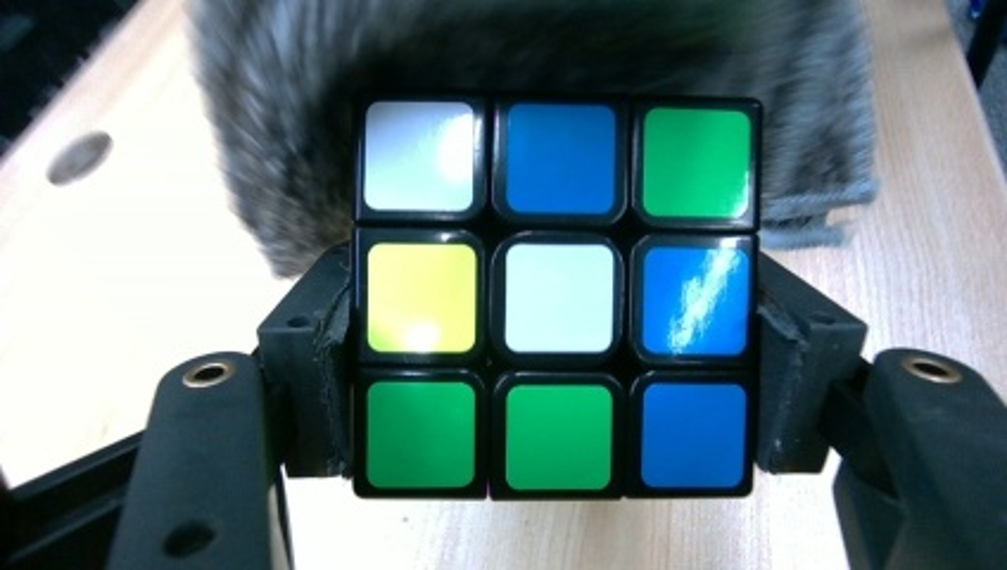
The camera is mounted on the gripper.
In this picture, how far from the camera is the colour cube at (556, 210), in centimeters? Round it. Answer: Depth: 8cm.
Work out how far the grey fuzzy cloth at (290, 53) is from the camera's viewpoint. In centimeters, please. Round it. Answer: Somewhere near 9cm.
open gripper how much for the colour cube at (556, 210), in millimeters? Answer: It measures about 63mm.
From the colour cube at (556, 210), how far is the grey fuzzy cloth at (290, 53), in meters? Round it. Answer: Somewhere around 0.05m.
